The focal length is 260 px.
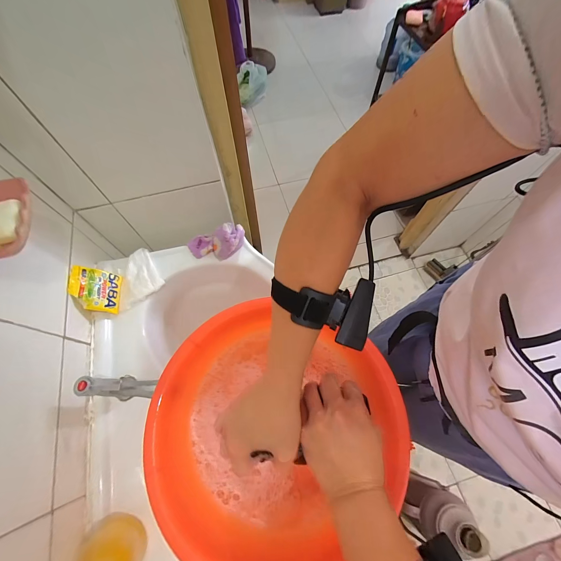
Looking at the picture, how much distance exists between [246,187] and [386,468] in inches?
29.60

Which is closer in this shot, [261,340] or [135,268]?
[261,340]

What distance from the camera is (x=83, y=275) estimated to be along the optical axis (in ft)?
1.707

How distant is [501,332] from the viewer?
0.179m

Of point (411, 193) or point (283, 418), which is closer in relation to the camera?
point (411, 193)

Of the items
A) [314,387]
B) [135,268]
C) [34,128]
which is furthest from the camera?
[135,268]

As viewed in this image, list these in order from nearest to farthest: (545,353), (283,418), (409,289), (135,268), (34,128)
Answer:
(545,353), (283,418), (34,128), (135,268), (409,289)

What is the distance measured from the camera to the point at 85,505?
407 millimetres

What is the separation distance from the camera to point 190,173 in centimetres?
55.0

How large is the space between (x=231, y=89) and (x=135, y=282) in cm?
46.5

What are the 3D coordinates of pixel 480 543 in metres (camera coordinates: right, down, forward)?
(0.487, 0.640, 0.625)

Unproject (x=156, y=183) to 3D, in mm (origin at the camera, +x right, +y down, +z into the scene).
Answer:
(-268, -208, 554)

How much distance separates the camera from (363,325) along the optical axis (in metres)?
0.252

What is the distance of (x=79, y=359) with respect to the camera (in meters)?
0.484

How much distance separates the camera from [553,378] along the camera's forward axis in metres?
0.163

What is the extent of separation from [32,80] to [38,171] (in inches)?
6.86

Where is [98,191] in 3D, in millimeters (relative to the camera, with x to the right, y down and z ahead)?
(-384, -189, 543)

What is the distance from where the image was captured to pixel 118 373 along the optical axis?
50.3 centimetres

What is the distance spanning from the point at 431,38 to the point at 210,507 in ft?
5.477

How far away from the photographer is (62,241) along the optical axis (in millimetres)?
507

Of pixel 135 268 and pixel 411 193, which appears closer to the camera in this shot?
pixel 411 193

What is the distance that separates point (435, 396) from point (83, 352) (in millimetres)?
618

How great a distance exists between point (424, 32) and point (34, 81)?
149.5 centimetres
